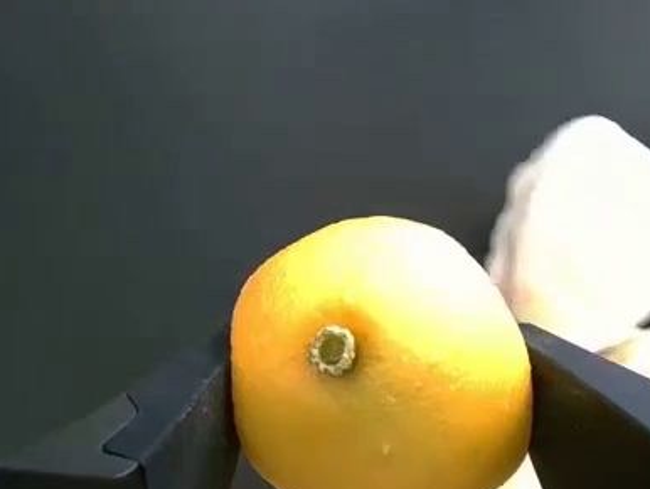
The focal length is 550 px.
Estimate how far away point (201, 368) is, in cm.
8.3
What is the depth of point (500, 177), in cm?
19.6
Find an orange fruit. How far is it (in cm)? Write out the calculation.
Location: (381, 356)
Endpoints: (233, 387), (527, 363)
Apparent size = sqrt((527 - 233)^2 + (387 - 363)^2) = 295 px
Real size ≈ 4.6 cm
Distance = focal length * real size / apparent size = 550 * 4.6 / 295 = 8.6 cm
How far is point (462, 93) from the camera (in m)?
0.21
